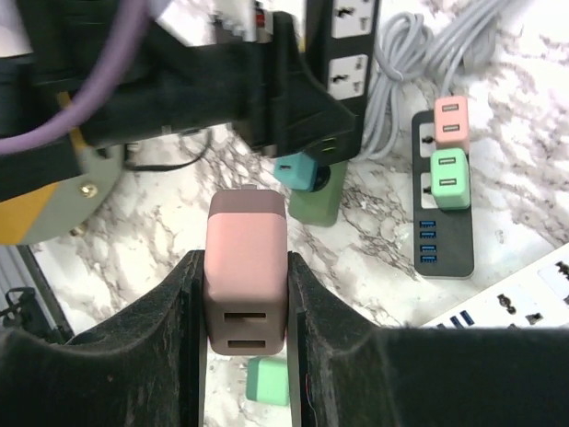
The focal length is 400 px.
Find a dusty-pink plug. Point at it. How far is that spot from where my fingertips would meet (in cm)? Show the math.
Where the fingertips would meet: at (247, 259), depth ≈ 14.9 cm
Dusty-pink plug: at (247, 294), depth ≈ 12.0 cm
Ahead = object depth - fingertip depth = 12.0 - 14.9 = -2.9 cm
Right of the fingertips ≈ 0.1 cm
Down from the fingertips ≈ 0.7 cm
Total distance = √(ahead² + right² + down²) = √((-2.9)² + 0.1² + 0.7²) = 3.0 cm
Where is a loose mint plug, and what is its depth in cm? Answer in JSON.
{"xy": [267, 382], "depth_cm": 39.7}
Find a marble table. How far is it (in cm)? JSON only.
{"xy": [146, 220], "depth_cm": 55.2}
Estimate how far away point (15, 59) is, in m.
0.25
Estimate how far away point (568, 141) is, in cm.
35.3
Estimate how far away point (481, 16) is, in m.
0.38
